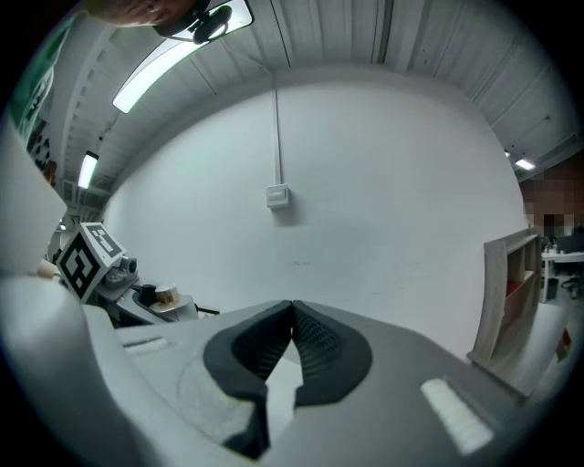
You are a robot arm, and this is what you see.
The surface at <286, 233> sits 53.8 cm from the camera.
Depth-wise, the surface at <232, 140> exceeds the surface at <295, 181> by 11.7 cm.
Looking at the surface at <182, 258> and the surface at <377, 226>, what sits nearer the lens is the surface at <377, 226>.
The camera is separated from the surface at <354, 295> by 45.6 cm.
The estimated distance from the surface at <232, 140> to the surface at <286, 233> is 64.8 cm.
From where the picture was taken, the surface at <370, 202> is about 49.2 cm away.
The direct distance between the surface at <377, 226> and the surface at <182, 258> works out to 97.2 cm.
In the real scene, the surface at <354, 295> and the surface at <370, 202> are separated by 35.9 cm, point to point.
